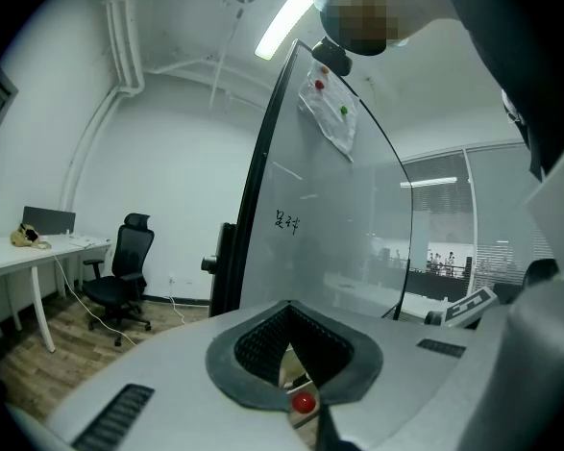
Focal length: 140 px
point (187, 290) camera range: 1770mm.
shallower of point (343, 102) and point (240, 163): Point (343, 102).
point (388, 193) camera depth: 523mm.
point (246, 208) range from camera: 195mm.
point (280, 119) observed depth: 222mm.
camera range to point (243, 140): 2167mm.
Distance (point (243, 140), point (343, 102)): 2243mm.
